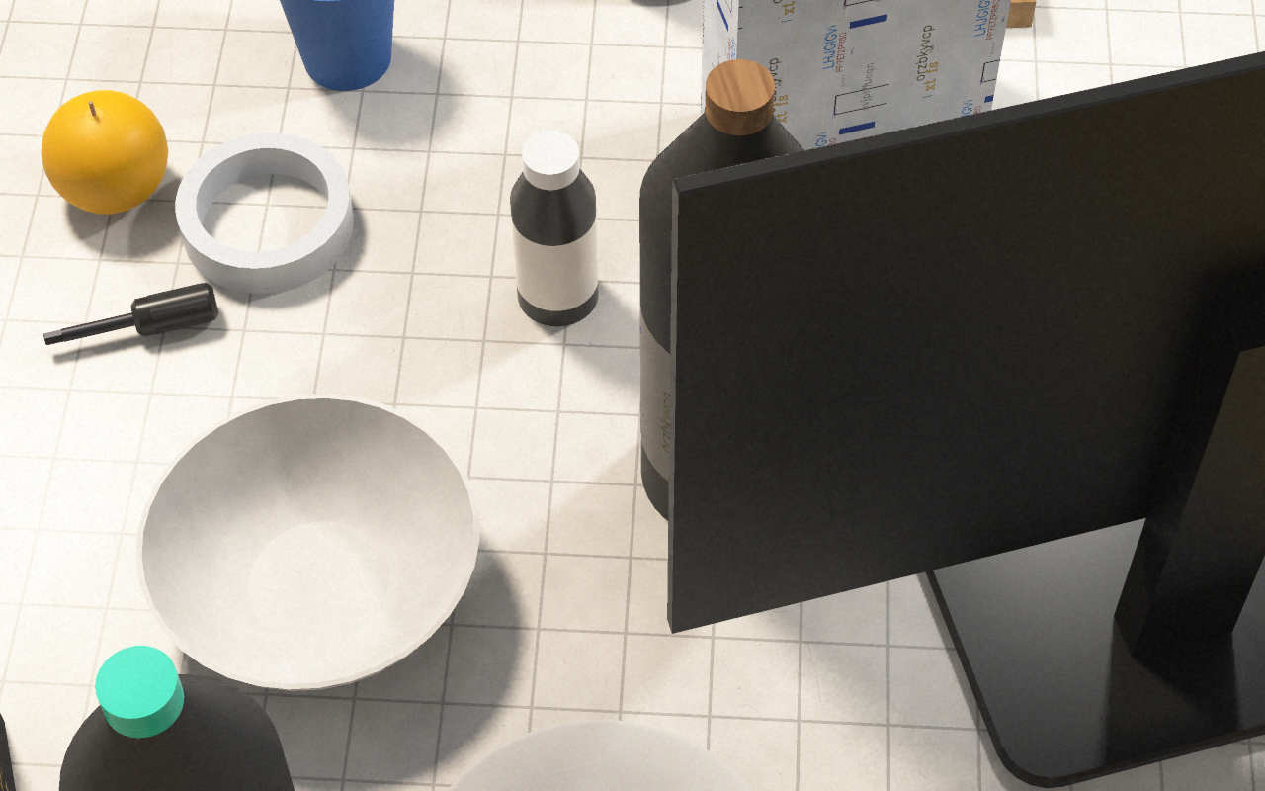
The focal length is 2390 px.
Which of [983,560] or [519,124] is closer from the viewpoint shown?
[983,560]

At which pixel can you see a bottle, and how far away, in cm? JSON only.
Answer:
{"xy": [554, 232], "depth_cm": 127.9}

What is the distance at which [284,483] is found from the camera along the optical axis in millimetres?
1275

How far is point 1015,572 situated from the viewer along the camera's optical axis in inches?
49.08

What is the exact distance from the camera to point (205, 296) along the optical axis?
1.33 m

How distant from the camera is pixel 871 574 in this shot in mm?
1127

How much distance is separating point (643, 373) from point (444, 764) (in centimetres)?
22.0

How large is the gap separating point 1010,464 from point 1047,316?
0.11m

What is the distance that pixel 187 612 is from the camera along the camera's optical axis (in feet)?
4.00

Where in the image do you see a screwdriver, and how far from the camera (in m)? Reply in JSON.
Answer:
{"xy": [151, 314], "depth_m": 1.329}

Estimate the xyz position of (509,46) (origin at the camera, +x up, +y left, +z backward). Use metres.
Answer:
(0.214, 0.075, -1.468)

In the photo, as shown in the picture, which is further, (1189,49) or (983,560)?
(1189,49)

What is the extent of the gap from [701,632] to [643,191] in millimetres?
259

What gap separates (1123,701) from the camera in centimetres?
120.5

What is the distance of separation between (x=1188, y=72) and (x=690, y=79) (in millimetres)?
600

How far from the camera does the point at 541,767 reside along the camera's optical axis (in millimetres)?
1182

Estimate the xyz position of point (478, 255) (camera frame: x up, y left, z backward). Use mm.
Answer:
(80, 88, -1378)

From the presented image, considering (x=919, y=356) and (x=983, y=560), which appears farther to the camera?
(x=983, y=560)

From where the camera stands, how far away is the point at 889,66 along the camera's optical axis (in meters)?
1.35
